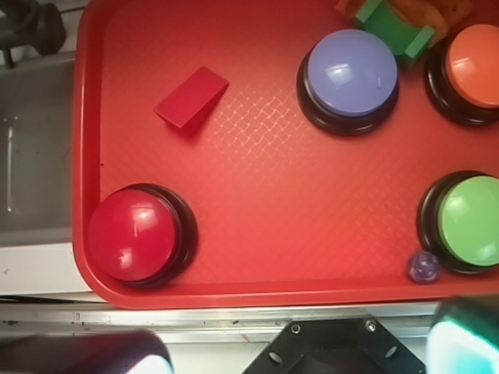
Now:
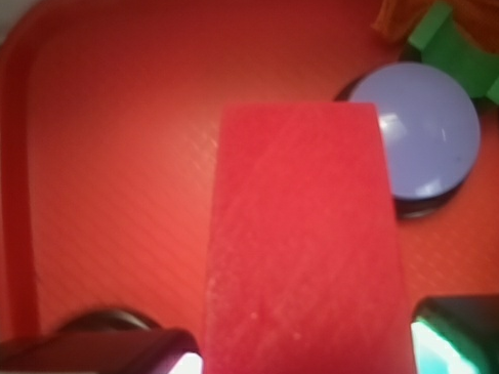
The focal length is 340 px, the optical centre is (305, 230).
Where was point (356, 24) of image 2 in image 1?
[327, 8]
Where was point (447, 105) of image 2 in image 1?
[376, 57]
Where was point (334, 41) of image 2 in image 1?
[311, 19]
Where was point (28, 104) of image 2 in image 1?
[103, 51]
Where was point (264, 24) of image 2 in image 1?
[265, 6]
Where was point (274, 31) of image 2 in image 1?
[271, 11]
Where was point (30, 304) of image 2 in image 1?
[94, 182]
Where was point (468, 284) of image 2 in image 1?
[395, 185]
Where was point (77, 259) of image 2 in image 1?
[130, 153]
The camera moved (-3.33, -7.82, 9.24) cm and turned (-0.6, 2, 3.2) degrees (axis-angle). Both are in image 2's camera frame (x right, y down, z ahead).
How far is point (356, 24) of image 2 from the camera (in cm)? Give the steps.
Match in image 1: (327, 8)
Lens distortion: too large to triangulate
Estimated depth ≈ 20.2 cm
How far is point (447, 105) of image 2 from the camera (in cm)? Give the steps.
Match in image 1: (376, 57)
Lens distortion: small
Corrected for the turn = (376, 57) rotated by (0.6, -2, -3.2) degrees = (354, 50)
Shift in x = 354 - 447 = -93 px
Pixels from centre = 354 - 305 = 49 px
Depth = (focal length × move right - pixels from centre × move ahead) / shift = (340 × (-3.33) - 49 × 9.24) / (-93) = (-1132.2 - 452.76) / (-93) = -1584.96 / (-93) = 17.0 cm
